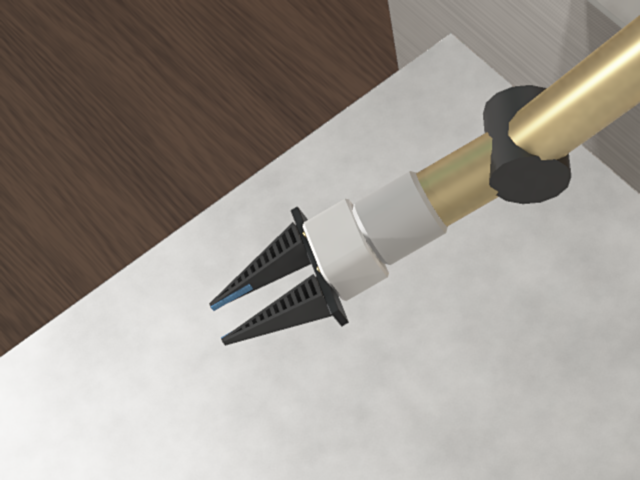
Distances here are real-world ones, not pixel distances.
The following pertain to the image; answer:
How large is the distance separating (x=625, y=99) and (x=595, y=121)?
0.04 metres

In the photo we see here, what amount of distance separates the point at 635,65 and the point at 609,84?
33 mm

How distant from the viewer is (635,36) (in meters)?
1.25

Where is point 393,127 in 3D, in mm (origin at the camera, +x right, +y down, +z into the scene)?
(66, -101, 2011)

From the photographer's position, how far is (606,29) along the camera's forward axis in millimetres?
2183

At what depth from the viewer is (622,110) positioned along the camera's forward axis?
1.31 m

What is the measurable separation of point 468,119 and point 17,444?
19.37 inches

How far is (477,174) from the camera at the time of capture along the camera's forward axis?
4.657ft

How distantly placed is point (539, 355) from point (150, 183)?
1312 mm

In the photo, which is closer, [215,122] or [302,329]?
[302,329]

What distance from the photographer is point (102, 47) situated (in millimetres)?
3241

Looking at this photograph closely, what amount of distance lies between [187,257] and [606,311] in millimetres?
367

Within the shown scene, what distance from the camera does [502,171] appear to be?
4.623 feet

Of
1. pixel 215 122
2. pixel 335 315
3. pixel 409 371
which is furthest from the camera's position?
pixel 215 122

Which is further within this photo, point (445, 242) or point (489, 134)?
point (445, 242)

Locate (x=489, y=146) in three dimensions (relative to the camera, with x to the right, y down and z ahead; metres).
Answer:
(0.107, -0.059, 1.421)

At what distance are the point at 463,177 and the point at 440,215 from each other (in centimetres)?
2.9

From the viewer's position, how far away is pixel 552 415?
1.83 meters

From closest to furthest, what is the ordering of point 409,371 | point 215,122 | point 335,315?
point 335,315
point 409,371
point 215,122

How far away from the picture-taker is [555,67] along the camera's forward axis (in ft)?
7.66

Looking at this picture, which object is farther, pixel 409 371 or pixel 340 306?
pixel 409 371

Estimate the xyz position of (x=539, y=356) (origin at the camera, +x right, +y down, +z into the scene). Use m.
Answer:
(0.181, 0.096, 1.859)

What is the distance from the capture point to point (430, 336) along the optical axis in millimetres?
1884
